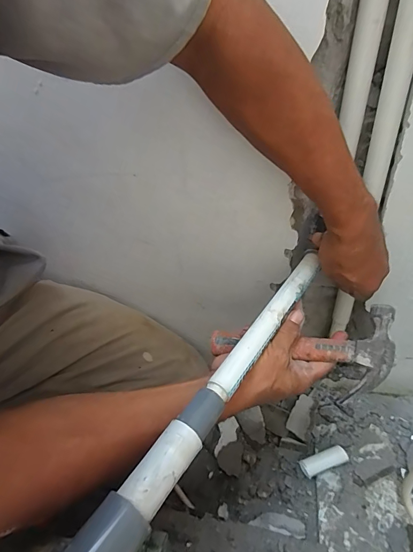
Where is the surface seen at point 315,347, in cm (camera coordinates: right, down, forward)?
(12.6, 8.3, 41.9)

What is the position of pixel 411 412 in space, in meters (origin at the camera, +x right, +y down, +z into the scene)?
(0.351, 0.233, 0.621)

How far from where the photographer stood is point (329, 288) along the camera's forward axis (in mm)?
584

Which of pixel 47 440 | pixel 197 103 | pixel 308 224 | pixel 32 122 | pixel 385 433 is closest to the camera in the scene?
pixel 47 440

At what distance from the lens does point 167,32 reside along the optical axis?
0.866ft

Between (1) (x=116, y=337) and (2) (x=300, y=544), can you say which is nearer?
(2) (x=300, y=544)

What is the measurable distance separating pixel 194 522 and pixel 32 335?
0.314m

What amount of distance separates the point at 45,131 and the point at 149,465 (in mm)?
402

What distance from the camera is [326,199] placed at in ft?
1.179

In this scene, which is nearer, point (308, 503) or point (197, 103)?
point (197, 103)

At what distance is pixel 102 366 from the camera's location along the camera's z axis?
0.504 meters

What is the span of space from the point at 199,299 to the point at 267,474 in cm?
29.4

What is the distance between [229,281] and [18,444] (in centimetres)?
35.4

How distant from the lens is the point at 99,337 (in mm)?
516

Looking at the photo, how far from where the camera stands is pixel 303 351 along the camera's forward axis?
41.8cm

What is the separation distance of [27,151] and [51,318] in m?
0.222

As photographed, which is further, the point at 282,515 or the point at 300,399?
the point at 300,399

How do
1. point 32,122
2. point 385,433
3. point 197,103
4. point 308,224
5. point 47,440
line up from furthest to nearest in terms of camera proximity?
point 385,433 > point 308,224 > point 32,122 > point 197,103 > point 47,440

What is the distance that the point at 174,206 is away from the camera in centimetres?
49.4

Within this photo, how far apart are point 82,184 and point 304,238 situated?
318 mm

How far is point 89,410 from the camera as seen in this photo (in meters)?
0.324

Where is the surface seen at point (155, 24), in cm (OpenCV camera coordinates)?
(-3.5, -17.5, 25.3)

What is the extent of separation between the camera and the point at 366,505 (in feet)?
1.712
